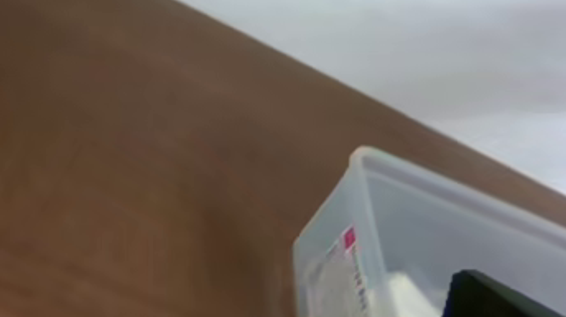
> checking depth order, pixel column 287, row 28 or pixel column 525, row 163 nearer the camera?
pixel column 287, row 28
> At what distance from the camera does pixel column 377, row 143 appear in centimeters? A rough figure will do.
61
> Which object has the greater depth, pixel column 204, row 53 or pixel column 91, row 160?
pixel column 204, row 53
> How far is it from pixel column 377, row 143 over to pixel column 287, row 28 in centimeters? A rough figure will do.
17
